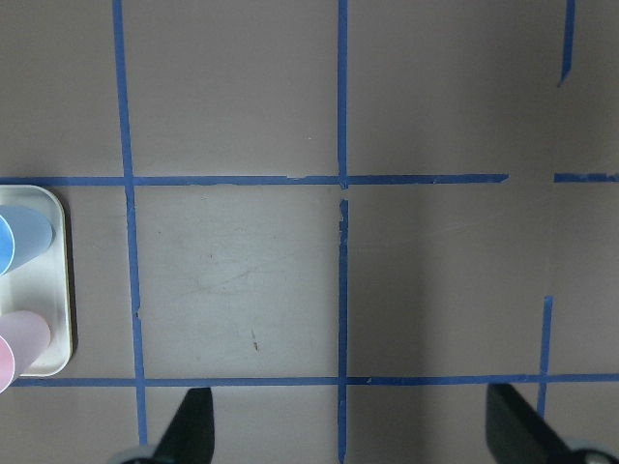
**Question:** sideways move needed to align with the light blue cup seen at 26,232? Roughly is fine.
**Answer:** 30 cm to the left

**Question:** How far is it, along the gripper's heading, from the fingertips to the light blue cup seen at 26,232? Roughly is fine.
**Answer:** 29 cm

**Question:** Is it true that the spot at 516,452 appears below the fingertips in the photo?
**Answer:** yes

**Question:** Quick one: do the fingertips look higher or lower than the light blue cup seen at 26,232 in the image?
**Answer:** lower

